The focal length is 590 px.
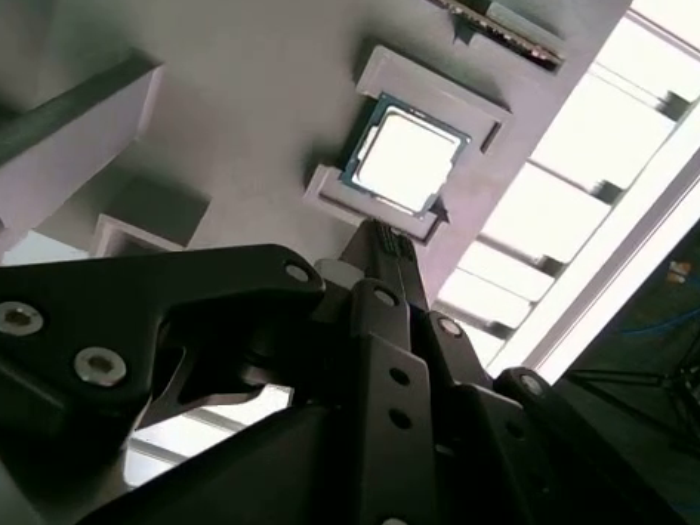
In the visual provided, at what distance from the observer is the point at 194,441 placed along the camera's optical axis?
1.060ft

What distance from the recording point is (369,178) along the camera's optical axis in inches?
8.91

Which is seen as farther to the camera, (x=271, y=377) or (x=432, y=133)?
(x=432, y=133)

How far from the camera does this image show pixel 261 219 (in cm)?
25.0

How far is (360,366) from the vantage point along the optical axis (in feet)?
0.30

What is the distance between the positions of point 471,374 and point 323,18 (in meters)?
0.15

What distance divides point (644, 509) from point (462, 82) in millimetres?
167

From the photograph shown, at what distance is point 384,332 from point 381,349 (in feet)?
0.04

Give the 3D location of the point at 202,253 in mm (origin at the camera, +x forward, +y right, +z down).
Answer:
(108, -27, -2)

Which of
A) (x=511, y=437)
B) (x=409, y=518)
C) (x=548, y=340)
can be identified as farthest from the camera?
(x=548, y=340)

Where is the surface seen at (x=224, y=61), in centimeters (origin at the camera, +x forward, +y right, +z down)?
(21.9, -4.7, -7.4)

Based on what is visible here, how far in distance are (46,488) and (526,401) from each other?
0.09 meters

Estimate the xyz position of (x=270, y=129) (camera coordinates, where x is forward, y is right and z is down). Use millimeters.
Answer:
(231, -31, -52)

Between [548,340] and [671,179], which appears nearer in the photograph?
[671,179]

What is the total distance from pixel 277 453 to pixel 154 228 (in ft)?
0.52

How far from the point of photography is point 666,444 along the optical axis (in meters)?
1.42

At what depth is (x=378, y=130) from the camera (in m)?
0.22

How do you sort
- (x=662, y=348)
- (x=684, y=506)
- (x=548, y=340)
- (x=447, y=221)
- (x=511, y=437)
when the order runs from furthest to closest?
(x=684, y=506), (x=662, y=348), (x=548, y=340), (x=447, y=221), (x=511, y=437)

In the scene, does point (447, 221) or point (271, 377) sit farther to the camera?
point (447, 221)

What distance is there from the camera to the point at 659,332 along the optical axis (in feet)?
4.17

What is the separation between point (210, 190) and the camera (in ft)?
0.80

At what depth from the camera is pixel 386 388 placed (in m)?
0.09

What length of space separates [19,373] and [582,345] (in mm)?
269
